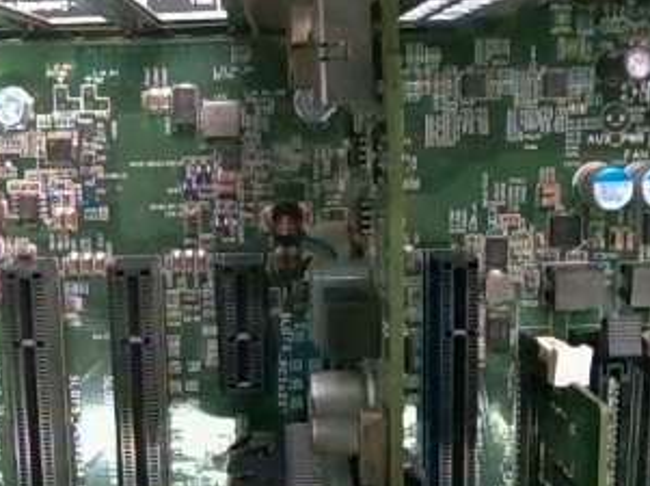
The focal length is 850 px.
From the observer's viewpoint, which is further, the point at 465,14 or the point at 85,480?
the point at 85,480

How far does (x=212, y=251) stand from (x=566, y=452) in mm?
76

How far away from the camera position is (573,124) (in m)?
0.17

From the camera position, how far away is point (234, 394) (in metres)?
0.17

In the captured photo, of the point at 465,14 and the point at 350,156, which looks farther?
the point at 350,156

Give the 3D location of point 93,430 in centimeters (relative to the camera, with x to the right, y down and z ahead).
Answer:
(-4.7, 3.8, 17.0)

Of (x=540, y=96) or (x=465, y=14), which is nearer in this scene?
(x=465, y=14)

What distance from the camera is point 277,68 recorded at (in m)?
0.16

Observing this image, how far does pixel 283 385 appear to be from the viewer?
172mm

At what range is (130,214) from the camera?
0.17m

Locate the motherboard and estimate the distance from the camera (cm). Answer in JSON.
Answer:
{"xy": [147, 137], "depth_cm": 16.3}

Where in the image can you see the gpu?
[387,331]

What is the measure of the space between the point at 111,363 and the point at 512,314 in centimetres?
8.1

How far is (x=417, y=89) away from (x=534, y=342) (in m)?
0.05

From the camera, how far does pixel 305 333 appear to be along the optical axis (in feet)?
0.56

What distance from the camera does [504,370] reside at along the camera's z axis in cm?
17.5

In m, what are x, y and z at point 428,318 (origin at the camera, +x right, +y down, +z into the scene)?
(0.020, 0.015, 0.168)

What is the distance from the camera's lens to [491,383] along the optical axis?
175 millimetres

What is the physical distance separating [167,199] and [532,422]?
84 mm
